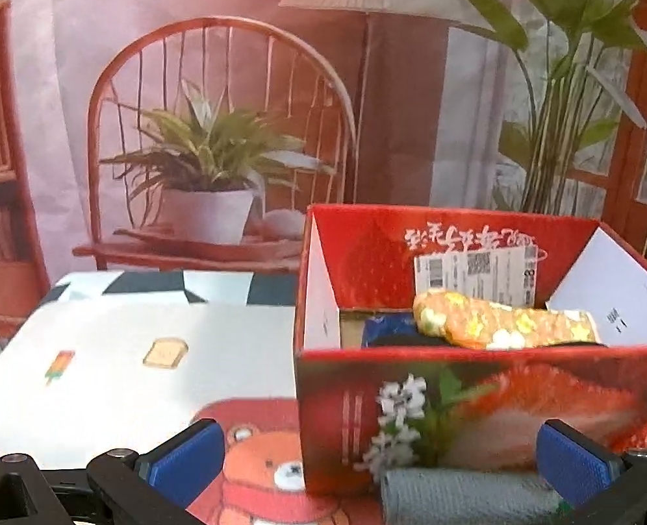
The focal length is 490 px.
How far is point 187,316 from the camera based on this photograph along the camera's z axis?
516 millimetres

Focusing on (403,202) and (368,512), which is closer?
(368,512)

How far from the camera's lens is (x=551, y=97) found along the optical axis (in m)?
0.635

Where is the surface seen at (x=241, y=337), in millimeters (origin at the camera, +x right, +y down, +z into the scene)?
(-84, 75, 480)

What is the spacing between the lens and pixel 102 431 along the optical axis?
366mm

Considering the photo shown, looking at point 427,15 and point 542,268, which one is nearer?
point 542,268

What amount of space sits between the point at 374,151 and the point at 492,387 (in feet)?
1.689

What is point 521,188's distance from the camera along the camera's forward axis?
27.83 inches

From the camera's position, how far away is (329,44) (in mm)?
645

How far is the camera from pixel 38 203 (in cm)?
72.6

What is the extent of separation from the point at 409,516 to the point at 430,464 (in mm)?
51

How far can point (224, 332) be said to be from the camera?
48.9cm

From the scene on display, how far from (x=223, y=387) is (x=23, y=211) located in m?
0.574

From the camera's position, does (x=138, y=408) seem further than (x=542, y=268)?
No

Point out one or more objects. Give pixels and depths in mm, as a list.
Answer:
- red cardboard box [508, 400]: 260 mm
- orange floral fabric roll [501, 324]: 404 mm
- tablecloth [95, 378]: 426 mm
- grey towel [472, 498]: 251 mm
- barcode label [475, 270]: 489 mm

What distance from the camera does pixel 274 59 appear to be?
65.7 cm

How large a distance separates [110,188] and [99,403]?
0.422 m

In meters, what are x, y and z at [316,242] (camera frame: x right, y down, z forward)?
(-0.007, -0.019, 0.448)
